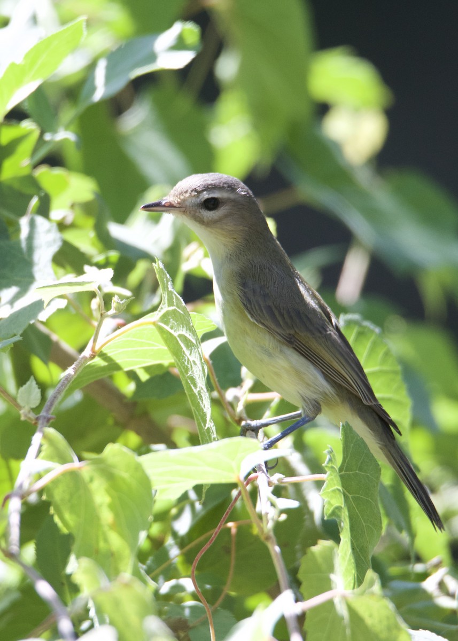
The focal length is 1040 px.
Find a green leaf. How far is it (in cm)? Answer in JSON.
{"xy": [185, 352], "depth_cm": 25.5}
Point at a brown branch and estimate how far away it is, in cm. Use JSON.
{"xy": [108, 395], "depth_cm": 30.2}
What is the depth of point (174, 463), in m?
0.23
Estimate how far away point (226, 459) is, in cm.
23.5
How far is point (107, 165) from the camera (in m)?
0.42
